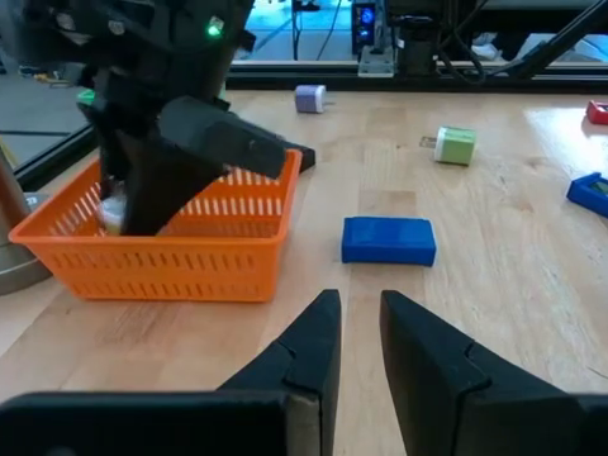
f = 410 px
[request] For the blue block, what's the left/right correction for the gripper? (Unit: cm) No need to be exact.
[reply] Right: 4 cm
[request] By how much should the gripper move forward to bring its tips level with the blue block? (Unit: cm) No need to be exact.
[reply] Approximately 16 cm
